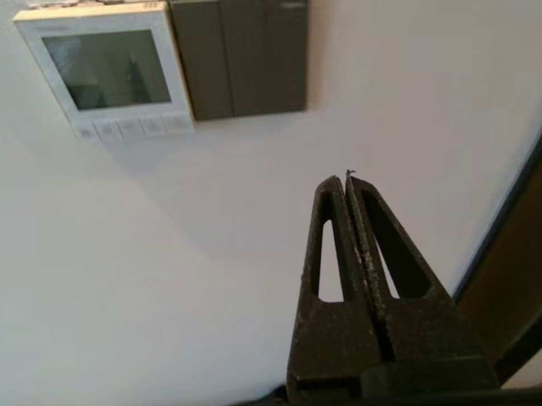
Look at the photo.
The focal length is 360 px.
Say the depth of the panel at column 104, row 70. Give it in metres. 0.230 metres from the camera.
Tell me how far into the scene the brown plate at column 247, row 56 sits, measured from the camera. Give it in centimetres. Looks like 23.6 centimetres.
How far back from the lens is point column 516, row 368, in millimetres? Maybe 736 millimetres.
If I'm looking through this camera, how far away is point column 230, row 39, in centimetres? 22.8 centimetres, roughly.
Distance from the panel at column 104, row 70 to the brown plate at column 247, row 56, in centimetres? The distance is about 8.8 centimetres.
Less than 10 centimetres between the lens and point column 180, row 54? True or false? False
